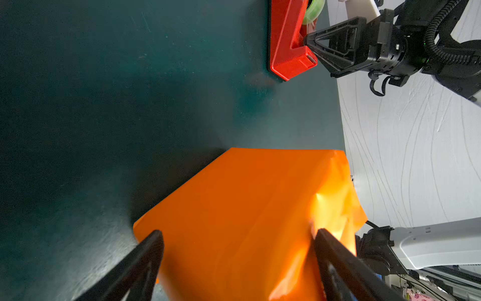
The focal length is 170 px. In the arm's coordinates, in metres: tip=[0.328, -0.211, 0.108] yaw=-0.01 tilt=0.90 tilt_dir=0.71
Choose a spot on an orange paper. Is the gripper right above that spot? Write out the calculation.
Orange paper: pixel (234, 208)
Going straight down, the gripper lands at: (238, 242)
Gap right in the image ≈ 0.012 m (as if seen from straight overhead; perspective puts the point's pixel left of the landing spot)
Gap up in the image ≈ 0.012 m
Image right, in the arm's axes = (cos(yaw), sin(yaw)) = (cos(-0.01), sin(-0.01)) = (1.000, -0.010)
Image up, in the arm's axes = (-sin(yaw), cos(yaw)) = (0.010, 1.000)
Move = gap right × image right + gap up × image up = 0.012 × (1.000, -0.010) + 0.012 × (0.010, 1.000) = (0.012, 0.012) m
Goal = tip + move = (0.328, -0.211) + (0.012, 0.012) = (0.340, -0.199) m
Length of the move = √(0.012² + 0.012²) = 0.017 m
Lined up (within 0.02 m)? 0.017 < 0.02, so yes
